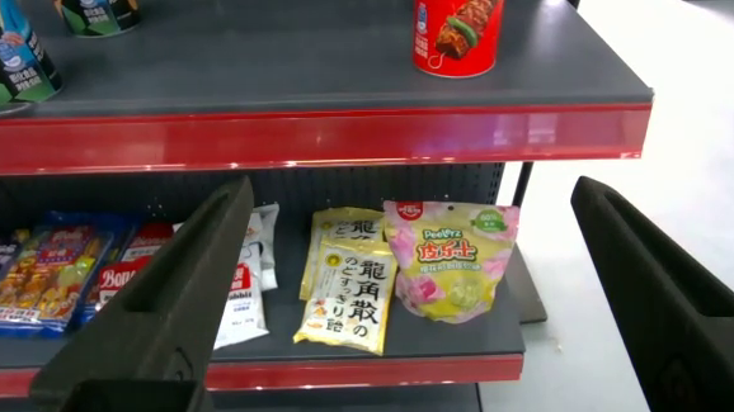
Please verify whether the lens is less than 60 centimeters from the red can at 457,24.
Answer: yes
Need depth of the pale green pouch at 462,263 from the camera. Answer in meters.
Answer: 0.573 meters
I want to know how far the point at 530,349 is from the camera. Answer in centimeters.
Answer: 118.2 centimeters
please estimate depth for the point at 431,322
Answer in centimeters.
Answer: 64.3 centimeters
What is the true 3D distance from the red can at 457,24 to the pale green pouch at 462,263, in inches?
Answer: 14.3 inches
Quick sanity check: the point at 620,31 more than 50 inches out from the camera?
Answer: yes
